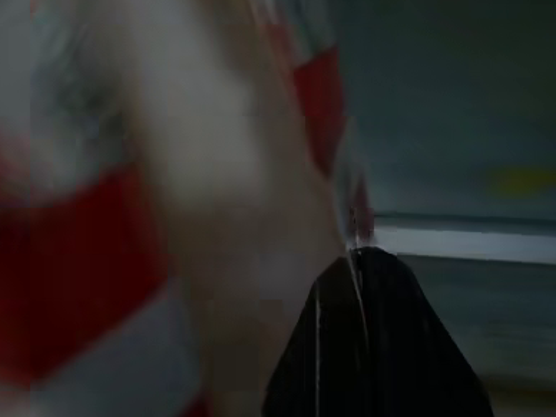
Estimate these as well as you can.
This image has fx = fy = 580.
the spot at pixel x=321, y=280 camera depth (cm):
10
range the spot at pixel x=370, y=353 to the spot at pixel x=357, y=264 (cm):
2
camera depth of the spot at pixel x=404, y=271 (cm):
10
the spot at pixel x=357, y=264 depth (cm):
10
the spot at pixel x=370, y=353 camera depth (cm):
8
